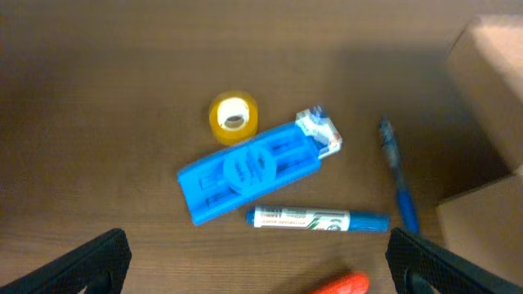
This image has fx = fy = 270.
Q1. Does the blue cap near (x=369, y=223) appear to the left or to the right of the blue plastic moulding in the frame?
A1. right

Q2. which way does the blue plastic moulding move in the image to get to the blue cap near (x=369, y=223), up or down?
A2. down

